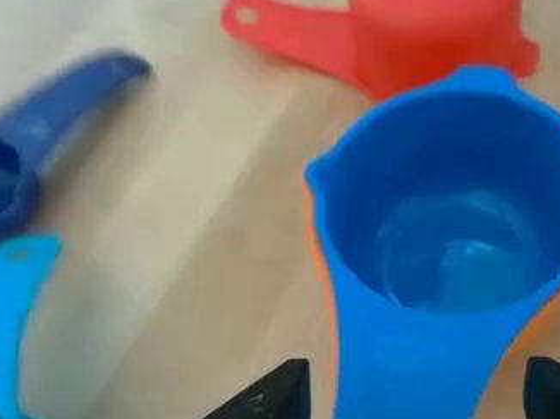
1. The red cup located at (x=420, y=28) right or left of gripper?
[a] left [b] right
b
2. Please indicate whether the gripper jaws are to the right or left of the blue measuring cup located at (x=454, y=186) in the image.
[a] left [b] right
a
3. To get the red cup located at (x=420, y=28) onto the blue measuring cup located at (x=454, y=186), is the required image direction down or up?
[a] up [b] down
b
